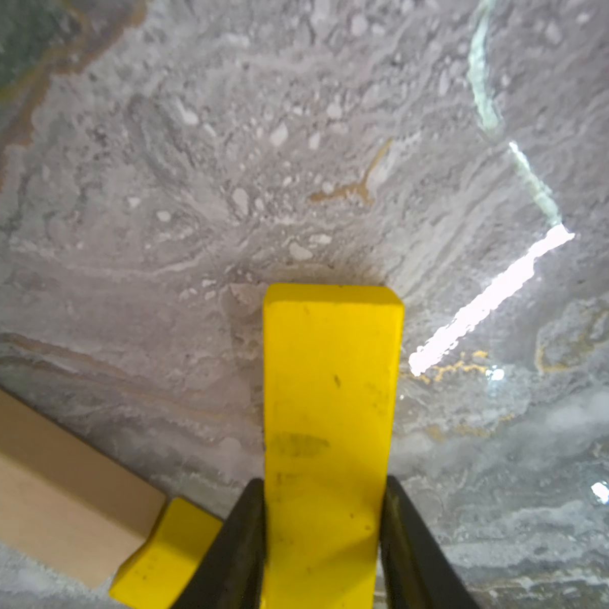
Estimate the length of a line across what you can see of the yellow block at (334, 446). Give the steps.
Real span ≈ 2.9 cm
Edges: (266, 446), (389, 446)
Span in the image = 389 - 266 = 123 px
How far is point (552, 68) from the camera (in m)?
0.068
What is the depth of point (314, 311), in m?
0.070
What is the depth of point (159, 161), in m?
0.074
